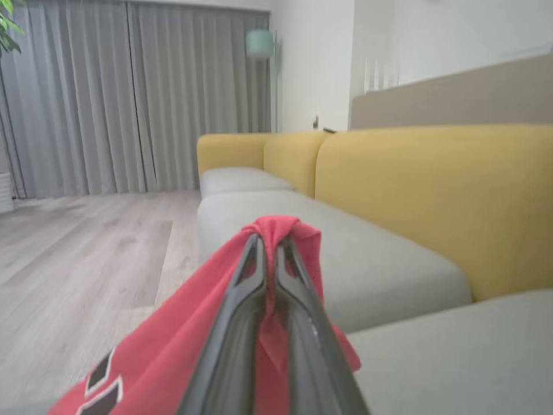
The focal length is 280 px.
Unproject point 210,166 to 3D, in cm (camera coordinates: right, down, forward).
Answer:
(-63.7, -39.8, 273.2)

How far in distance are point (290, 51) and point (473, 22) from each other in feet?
5.96

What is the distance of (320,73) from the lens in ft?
7.12

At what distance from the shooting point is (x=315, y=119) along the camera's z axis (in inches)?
90.67

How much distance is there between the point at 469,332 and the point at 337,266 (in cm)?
28.3

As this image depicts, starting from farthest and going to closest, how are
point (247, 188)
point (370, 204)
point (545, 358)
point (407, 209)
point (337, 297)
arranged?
1. point (247, 188)
2. point (370, 204)
3. point (407, 209)
4. point (337, 297)
5. point (545, 358)

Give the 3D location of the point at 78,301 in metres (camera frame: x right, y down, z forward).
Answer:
(-0.813, 0.384, 1.098)

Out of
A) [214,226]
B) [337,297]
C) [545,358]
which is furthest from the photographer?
[214,226]

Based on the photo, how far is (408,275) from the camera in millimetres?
632

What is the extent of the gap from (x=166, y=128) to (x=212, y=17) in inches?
52.53

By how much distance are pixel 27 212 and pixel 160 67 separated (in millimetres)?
1990

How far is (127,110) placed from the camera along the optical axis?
3.12 m

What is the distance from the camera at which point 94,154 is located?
3118 millimetres

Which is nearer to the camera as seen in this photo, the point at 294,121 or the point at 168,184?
the point at 294,121

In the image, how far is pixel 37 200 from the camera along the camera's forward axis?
286.9 cm

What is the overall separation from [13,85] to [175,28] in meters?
1.77

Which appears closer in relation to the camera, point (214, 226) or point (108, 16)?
point (214, 226)

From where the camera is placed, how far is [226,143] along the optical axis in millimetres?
2694

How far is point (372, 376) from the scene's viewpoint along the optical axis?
318mm

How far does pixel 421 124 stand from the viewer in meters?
1.27

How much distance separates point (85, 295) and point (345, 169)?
1.26m

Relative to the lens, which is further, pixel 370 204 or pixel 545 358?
pixel 370 204

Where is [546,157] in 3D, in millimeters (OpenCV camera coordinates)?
(573, -106, 595)
